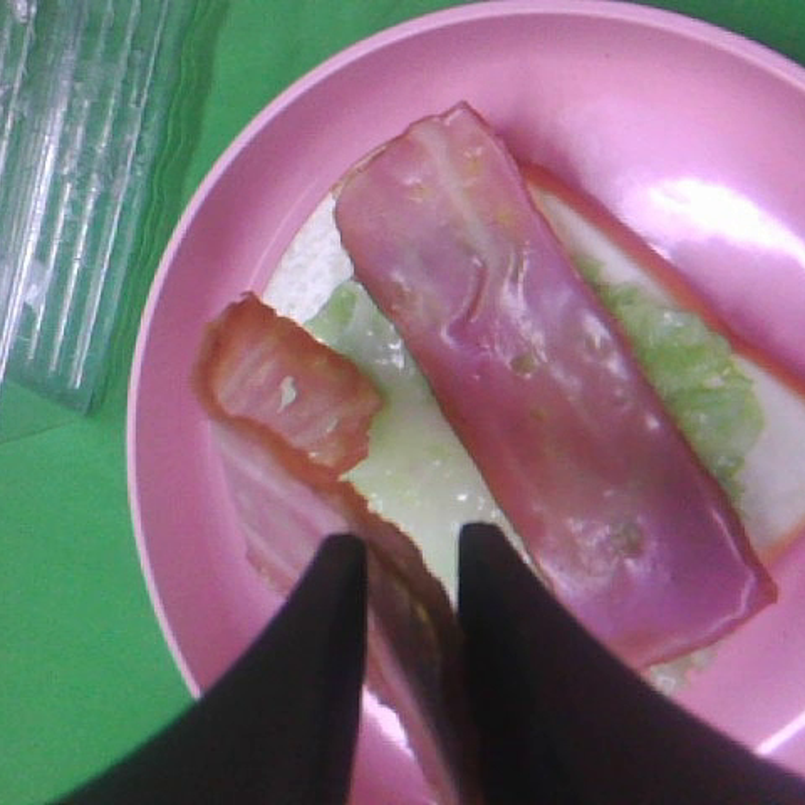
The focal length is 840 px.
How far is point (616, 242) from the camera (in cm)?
18.3
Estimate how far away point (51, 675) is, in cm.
30.5
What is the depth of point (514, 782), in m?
0.082
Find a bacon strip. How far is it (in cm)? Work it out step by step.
Position in the image: (628, 529)
Edge pixels: (387, 145), (701, 644)
Size in the image = sqrt((701 - 387)^2 + (644 - 145)^2) = 590 px
Actual size ≈ 12.9 cm
Depth = focal length * actual size / size in the image = 840 * 12.9 / 590 = 18.4 cm
